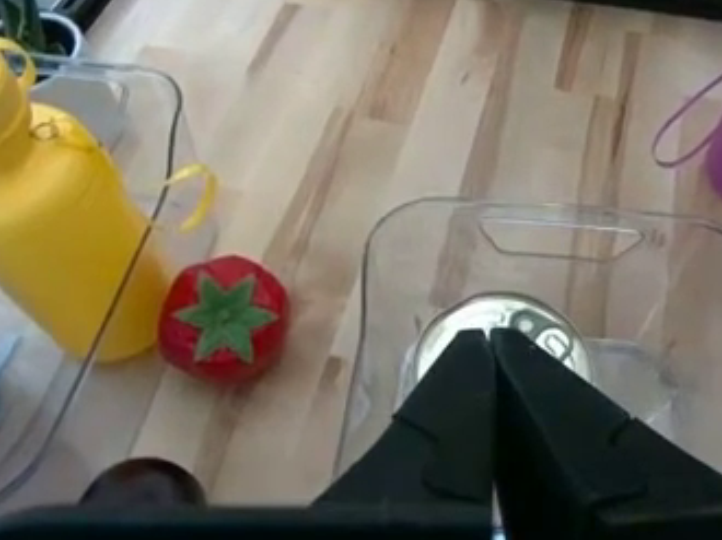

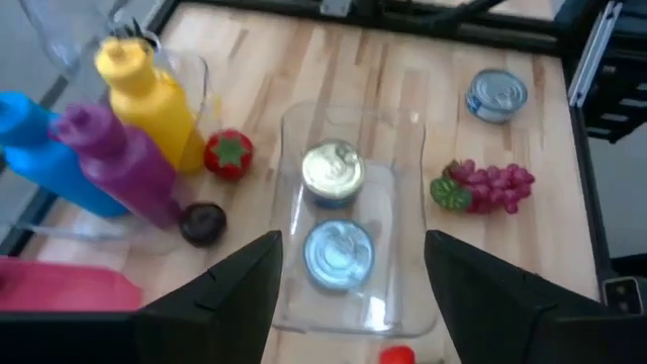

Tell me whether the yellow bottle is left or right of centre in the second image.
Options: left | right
left
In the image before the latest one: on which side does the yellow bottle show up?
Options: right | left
left
